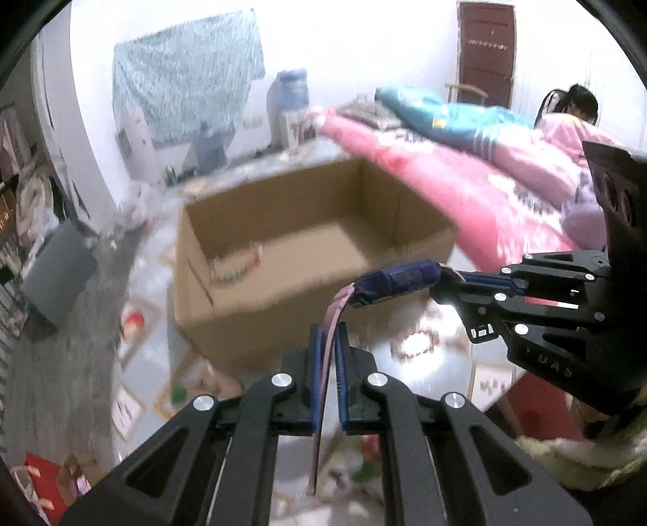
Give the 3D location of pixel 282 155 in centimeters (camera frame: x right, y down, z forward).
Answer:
(-12.5, -35.4, 68.1)

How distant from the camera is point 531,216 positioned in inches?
15.12

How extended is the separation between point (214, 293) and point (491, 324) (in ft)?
1.096

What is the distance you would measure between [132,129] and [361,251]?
2042mm

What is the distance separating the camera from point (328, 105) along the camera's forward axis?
1.873 m

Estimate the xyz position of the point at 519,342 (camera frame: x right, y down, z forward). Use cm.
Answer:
(8.9, 3.2, 8.4)

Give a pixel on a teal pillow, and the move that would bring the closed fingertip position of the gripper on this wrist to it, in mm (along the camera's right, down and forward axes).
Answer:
(437, 113), offset (381, -571, 516)

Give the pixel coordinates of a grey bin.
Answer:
[58, 275]

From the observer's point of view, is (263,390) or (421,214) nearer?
(263,390)

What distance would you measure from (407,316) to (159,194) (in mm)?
1963

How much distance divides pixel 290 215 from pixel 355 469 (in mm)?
363

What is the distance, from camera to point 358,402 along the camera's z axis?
0.233 feet

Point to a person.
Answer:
[578, 109]

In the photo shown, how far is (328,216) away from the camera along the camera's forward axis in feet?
1.384

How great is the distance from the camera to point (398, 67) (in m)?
1.760

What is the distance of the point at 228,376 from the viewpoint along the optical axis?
10.01 inches

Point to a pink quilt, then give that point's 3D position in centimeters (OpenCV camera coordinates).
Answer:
(464, 182), at (31.4, -20.3, 46.4)

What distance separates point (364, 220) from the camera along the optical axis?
0.426 m

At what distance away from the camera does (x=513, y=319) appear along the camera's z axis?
0.316ft

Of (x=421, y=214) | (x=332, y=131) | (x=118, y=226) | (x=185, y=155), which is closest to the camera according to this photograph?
(x=421, y=214)

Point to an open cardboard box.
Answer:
[316, 242]
